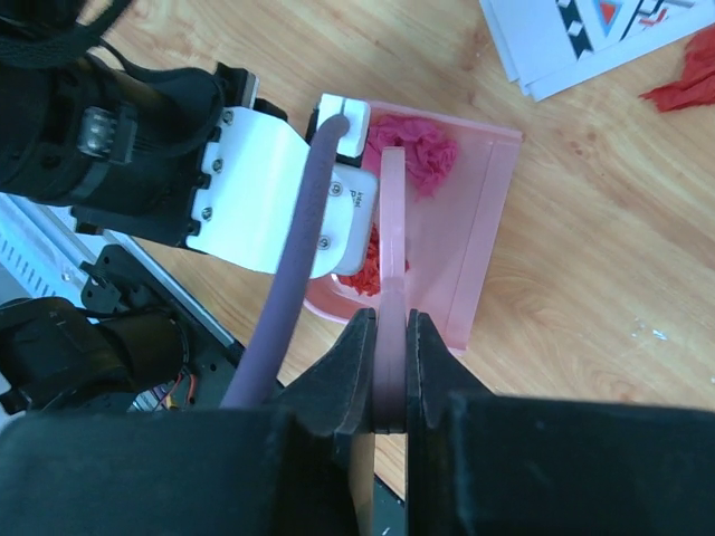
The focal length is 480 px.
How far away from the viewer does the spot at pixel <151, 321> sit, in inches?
15.4 in

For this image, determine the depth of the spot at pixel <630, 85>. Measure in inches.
10.4 in

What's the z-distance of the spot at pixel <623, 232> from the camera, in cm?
27.4 cm

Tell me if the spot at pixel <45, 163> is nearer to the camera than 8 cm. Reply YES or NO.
NO

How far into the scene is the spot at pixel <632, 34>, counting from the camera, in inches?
10.2 in

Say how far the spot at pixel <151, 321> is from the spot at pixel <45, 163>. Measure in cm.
24.4 cm

